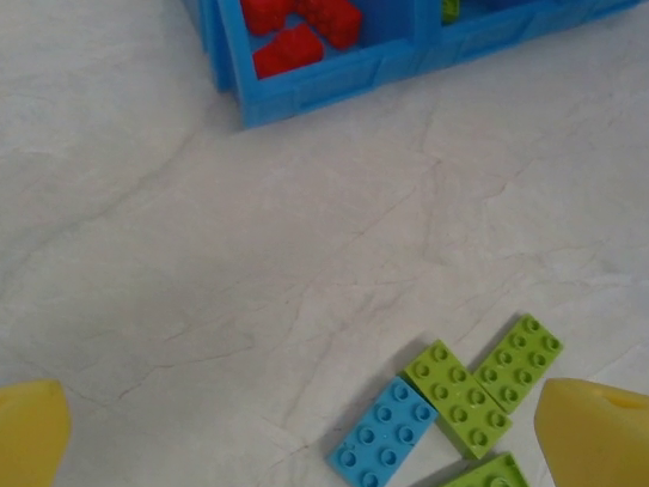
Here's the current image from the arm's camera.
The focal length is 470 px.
Judging sizes from this photo as if everything were the same distance away, would you underestimate or overestimate the size of the blue brick at 374,449 relative to the red lego at 326,10?
overestimate

If a level laser beam moves upward across the image from its bottom, which of the blue brick at 374,449 or the red lego at 326,10 does it cross first?
the blue brick

In the camera image, which side of the blue brick at 374,449, left or right, is the one farther from the gripper?
right

